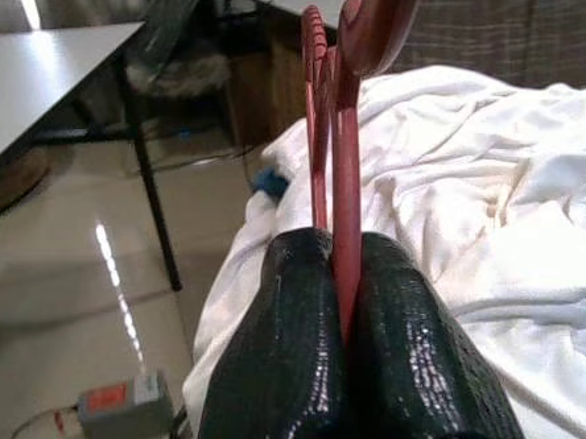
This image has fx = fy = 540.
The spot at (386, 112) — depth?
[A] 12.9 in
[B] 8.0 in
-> [A]
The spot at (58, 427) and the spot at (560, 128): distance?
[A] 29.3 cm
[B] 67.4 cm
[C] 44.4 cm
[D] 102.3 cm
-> [D]
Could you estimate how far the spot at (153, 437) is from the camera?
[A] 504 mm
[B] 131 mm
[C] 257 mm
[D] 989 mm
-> [D]
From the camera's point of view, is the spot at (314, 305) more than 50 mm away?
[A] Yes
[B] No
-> [A]
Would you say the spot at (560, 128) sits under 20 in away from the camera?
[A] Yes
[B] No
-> [A]
